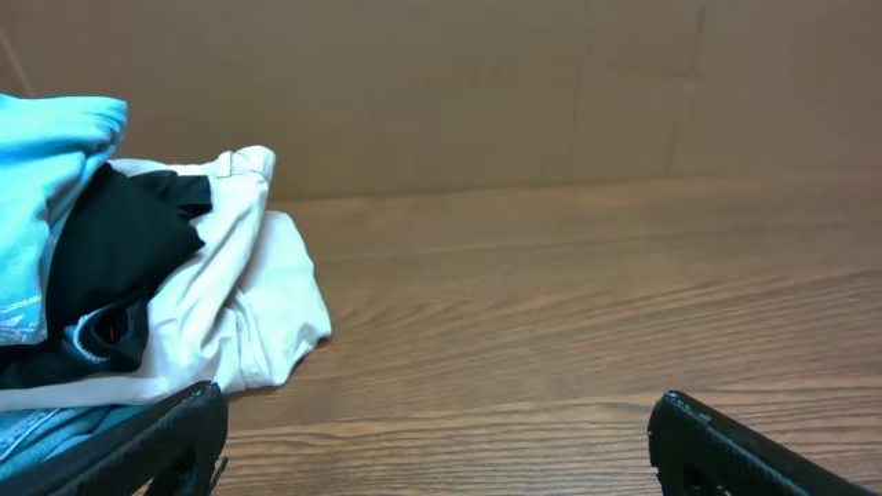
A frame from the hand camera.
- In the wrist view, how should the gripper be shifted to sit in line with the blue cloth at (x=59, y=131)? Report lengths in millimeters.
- Left: 268 mm / up: 10 mm.
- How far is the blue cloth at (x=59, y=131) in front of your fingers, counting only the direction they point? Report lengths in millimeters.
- 244 mm.
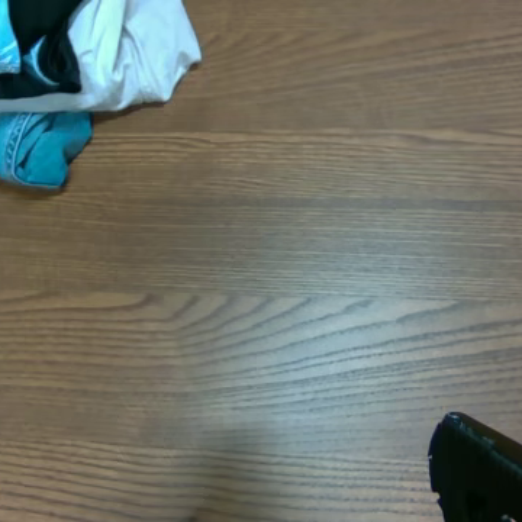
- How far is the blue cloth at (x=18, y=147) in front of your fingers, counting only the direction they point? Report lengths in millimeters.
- 341 mm.
